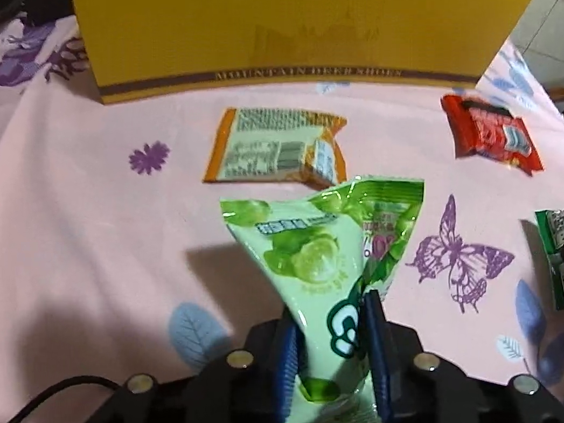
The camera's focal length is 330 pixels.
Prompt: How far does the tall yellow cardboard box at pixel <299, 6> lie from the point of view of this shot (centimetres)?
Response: approx. 17.4 cm

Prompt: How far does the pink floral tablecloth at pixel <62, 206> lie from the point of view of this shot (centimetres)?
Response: approx. 15.0 cm

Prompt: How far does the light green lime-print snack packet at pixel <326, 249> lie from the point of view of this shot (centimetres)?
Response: approx. 11.0 cm

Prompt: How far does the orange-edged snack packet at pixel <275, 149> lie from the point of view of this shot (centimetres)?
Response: approx. 18.3 cm

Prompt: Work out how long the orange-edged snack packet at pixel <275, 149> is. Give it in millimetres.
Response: approx. 77 mm

